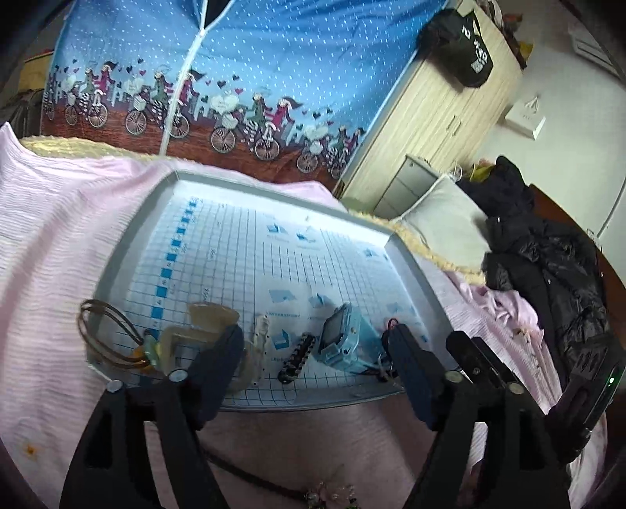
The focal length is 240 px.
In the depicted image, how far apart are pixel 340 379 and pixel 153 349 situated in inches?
5.86

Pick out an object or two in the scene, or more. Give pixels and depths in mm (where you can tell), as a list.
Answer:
- blue watch [342,333]: 177 mm
- dark beaded strap [296,357]: 184 mm
- shallow grey tray [129,235]: 162 mm
- pink bedspread [51,243]

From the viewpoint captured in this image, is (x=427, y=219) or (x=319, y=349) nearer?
(x=319, y=349)

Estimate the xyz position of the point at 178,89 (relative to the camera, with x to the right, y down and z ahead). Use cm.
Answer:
(-46.0, -58.9, 54.9)

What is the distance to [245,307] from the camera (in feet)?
0.652

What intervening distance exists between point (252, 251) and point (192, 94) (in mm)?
738

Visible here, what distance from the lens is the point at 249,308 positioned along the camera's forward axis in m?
0.199

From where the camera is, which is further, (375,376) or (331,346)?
(375,376)

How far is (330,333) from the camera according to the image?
0.192m

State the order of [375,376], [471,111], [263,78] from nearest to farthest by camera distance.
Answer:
[375,376] → [263,78] → [471,111]

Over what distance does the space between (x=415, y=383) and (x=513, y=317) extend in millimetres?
582

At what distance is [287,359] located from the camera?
182 millimetres

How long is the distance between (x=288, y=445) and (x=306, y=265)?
189 mm

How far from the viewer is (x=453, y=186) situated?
2.450 ft

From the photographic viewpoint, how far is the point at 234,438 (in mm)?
122

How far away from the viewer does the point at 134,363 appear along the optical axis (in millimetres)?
108

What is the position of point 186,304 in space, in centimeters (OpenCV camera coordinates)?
(-10.3, 3.3, 17.3)

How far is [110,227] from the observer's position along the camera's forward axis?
0.171 meters
